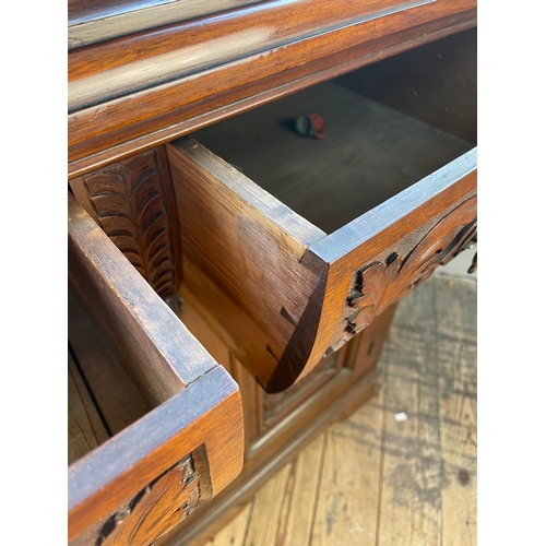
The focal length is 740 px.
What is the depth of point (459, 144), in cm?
88.4
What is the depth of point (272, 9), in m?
0.599
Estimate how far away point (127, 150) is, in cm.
57.9
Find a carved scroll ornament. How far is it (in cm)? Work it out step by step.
Pixel: (404, 270)
Edges: (332, 344), (476, 210)
Size in pixels = sqrt((476 - 332)^2 + (344 - 210)^2) = 197 px
Physical size ≈ 17.1 cm
Distance = focal length * physical size / size in pixels = 740 * 17.1 / 197 = 64.2 cm
